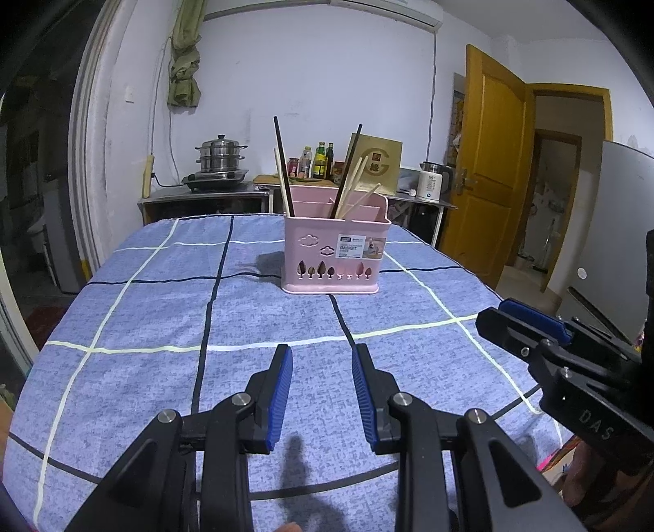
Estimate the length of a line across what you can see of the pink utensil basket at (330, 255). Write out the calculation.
Real span ≈ 13.9 cm
Edges: (284, 238), (384, 243)
Span in pixels = √((384 - 284)² + (243 - 238)²) = 100 px
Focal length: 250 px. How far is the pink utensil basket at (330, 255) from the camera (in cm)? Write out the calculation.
Depth = focal length · real span / span in pixels = 250 · 13.9 / 100 = 34.8 cm
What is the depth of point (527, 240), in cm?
272.8
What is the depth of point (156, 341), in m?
0.23
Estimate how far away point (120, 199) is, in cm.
86.1
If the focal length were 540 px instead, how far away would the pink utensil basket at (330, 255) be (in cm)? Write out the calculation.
Depth = focal length · real span / span in pixels = 540 · 13.9 / 100 = 75.1 cm
